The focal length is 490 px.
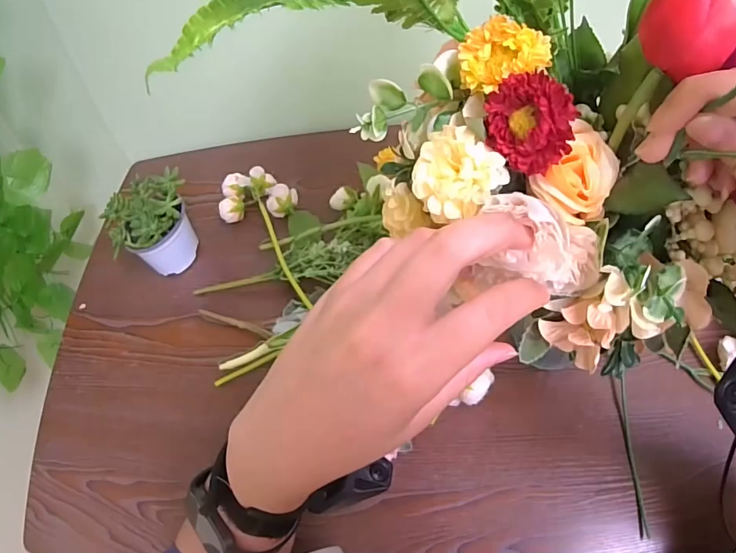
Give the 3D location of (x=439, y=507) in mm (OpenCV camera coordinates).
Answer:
(55, 192, 368)

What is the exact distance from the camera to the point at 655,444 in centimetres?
35.3

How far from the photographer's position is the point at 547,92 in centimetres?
17.5

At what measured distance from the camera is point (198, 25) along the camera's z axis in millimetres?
179

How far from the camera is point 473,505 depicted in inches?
14.39

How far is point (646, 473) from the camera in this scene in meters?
0.343

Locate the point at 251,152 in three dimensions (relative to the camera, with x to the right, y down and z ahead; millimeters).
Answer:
(-170, -176, 668)

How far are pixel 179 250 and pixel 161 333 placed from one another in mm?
97

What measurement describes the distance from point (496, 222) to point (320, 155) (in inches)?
19.45

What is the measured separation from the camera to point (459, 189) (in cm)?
19.5

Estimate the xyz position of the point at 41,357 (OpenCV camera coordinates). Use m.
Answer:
(-0.513, 0.120, 0.621)

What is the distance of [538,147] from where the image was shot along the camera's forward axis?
181 millimetres

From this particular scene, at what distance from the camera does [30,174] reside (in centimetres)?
52.8

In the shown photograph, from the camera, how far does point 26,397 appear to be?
2.450ft
